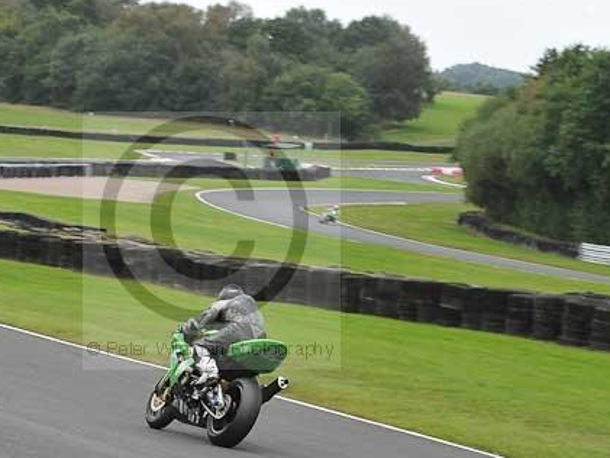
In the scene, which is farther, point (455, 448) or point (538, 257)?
point (538, 257)

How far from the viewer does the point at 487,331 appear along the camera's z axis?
1990 centimetres

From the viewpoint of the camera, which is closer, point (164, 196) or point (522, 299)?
point (522, 299)

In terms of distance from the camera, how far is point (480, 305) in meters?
20.1

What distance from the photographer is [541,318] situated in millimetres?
19400

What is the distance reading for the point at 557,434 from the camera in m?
13.2

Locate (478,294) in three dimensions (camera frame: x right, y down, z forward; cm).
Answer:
(252, 96, 2013)

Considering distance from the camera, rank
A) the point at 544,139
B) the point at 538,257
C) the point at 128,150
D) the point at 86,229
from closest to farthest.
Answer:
the point at 86,229 → the point at 538,257 → the point at 544,139 → the point at 128,150

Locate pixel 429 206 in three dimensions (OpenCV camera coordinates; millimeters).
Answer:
(5900, -1064, 65629)

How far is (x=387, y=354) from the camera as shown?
17443 millimetres

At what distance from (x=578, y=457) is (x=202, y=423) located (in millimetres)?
3289

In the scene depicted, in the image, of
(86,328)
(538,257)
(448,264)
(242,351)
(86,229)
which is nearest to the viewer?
(242,351)

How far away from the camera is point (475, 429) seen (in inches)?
513

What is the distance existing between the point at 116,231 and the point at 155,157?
119 ft

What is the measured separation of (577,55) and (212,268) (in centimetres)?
3906

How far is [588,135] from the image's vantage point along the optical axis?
176 ft

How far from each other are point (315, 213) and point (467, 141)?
1118 centimetres

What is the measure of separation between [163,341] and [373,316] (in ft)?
13.9

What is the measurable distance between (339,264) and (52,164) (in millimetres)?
26945

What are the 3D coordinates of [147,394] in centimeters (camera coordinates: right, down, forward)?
(-163, 171, 1403)

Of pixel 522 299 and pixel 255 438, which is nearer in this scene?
pixel 255 438

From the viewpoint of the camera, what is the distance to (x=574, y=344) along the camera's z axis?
747 inches

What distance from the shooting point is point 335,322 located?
67.0ft
